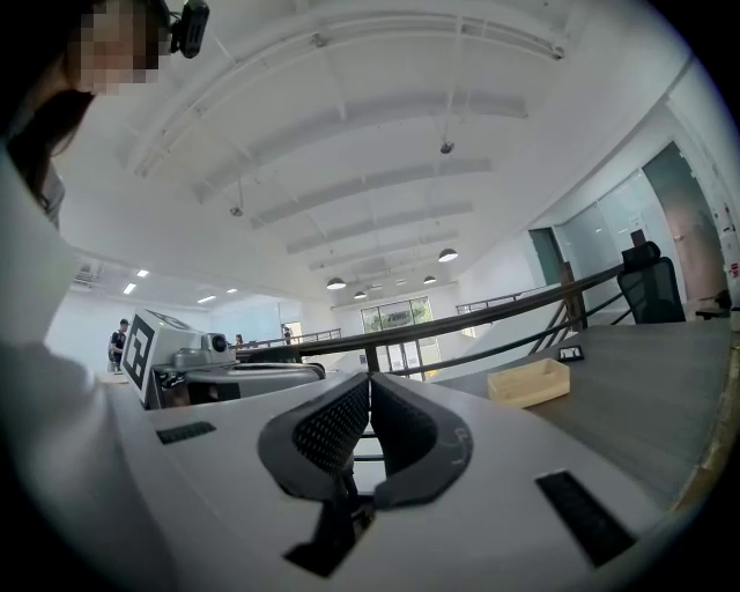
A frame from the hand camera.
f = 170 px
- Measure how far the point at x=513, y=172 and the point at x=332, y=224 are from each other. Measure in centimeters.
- 415.0 cm.
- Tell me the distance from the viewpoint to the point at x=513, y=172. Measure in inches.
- 92.5 in.
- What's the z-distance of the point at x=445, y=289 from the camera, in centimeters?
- 679.5 cm.
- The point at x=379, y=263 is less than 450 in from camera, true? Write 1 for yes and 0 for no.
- 1
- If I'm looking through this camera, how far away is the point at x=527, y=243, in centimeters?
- 307.7 cm.
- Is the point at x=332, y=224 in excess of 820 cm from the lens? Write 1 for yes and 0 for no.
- 0
